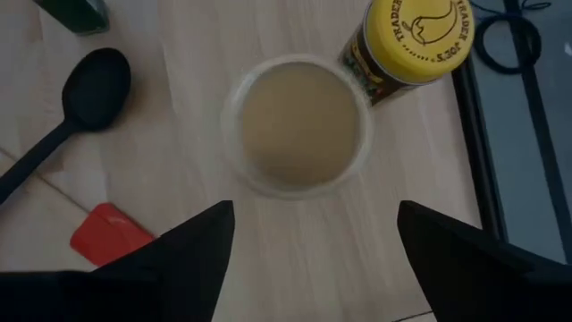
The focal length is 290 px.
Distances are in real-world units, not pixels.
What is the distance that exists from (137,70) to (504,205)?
1455 millimetres

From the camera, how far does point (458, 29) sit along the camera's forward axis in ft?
0.429

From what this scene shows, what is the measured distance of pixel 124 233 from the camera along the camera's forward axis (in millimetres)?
342

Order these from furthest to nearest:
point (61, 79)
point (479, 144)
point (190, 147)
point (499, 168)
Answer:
point (499, 168) > point (479, 144) > point (61, 79) > point (190, 147)

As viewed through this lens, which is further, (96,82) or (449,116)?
(449,116)

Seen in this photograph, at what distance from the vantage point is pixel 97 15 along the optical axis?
1.100 ft

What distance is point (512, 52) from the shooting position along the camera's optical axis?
50.08 inches

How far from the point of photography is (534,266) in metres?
0.060

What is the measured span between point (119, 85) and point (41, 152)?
4.51 inches

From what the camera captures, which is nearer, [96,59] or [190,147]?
[190,147]

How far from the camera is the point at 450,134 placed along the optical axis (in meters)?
0.405

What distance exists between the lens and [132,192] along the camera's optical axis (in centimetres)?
35.3

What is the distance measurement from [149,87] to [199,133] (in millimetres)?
190

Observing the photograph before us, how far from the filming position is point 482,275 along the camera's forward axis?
6.6cm

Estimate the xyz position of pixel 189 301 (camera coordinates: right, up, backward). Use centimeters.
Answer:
(-2.4, -3.4, -7.0)

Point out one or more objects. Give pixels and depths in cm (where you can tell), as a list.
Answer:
- tan jar (297,125)
- yellow jar (418,36): 12.8 cm

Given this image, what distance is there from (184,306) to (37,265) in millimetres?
391

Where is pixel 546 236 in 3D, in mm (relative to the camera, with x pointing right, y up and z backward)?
(1127, -325, -1262)
